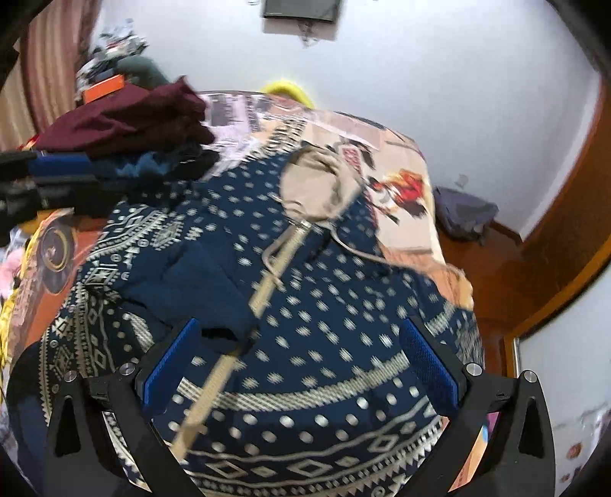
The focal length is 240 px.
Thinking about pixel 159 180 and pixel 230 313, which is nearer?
pixel 230 313

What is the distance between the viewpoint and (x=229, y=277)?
0.841ft

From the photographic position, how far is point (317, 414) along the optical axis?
0.139 metres

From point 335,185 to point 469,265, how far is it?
1184 mm

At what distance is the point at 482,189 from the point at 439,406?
5.863 feet

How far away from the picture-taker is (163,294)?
8.83 inches

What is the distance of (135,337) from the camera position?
18.0 cm

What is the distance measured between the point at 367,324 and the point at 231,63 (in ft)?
5.002

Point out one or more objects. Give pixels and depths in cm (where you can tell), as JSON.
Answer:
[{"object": "navy garment", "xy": [325, 306], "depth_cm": 25.5}, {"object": "dark wall-mounted panel", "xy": [301, 9]}, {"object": "bedsheet", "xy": [404, 161], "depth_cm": 57.2}, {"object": "folded maroon cloth", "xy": [126, 118], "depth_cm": 20.5}]

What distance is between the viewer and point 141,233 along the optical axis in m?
0.262

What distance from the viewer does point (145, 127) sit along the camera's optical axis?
0.743 feet

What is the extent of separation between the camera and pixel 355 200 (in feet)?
1.248

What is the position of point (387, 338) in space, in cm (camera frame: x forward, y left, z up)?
(20.7, -8.7, -8.4)

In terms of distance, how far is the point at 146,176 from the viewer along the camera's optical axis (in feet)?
0.846

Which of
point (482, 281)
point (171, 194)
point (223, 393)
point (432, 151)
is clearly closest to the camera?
point (223, 393)

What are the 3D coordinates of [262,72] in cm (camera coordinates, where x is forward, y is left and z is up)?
(106.9, 21.0, 104.3)

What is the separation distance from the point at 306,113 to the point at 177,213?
1.575ft

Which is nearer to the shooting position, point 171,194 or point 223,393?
point 223,393
